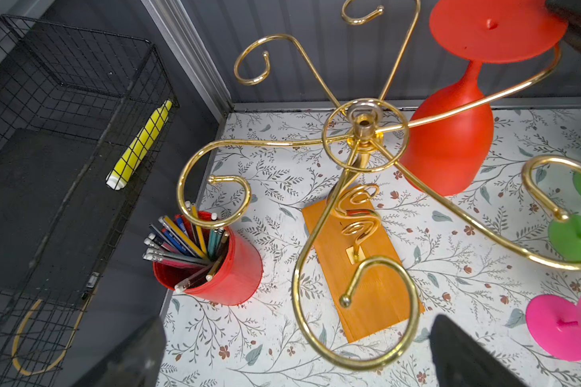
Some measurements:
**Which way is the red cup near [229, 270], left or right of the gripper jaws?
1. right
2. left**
2

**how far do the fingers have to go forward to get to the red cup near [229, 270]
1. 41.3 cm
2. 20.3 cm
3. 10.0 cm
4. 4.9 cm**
2

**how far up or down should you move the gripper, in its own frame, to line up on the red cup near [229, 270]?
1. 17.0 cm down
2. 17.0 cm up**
1

